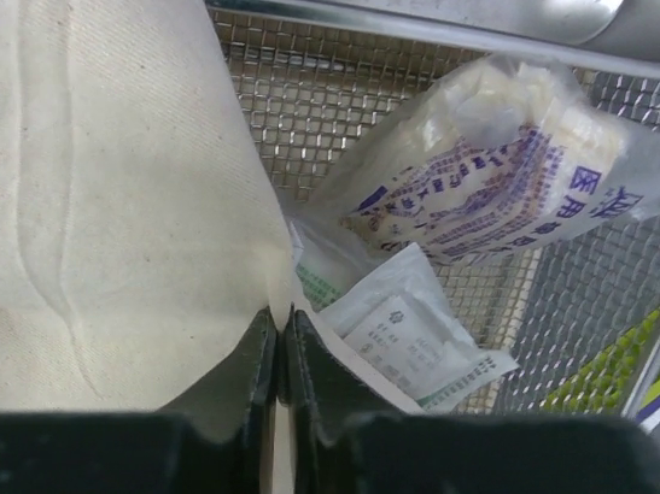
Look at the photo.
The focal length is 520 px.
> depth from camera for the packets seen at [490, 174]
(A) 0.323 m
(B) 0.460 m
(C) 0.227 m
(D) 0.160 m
(D)
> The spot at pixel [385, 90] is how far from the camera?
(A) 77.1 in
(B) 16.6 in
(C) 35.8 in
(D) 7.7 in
(D)
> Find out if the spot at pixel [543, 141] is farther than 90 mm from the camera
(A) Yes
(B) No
(A)
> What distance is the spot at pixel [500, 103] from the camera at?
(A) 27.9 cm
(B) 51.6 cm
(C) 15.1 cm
(C)
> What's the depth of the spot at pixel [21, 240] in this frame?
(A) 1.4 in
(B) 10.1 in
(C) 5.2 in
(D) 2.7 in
(C)
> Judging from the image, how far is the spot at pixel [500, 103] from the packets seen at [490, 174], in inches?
0.8 in
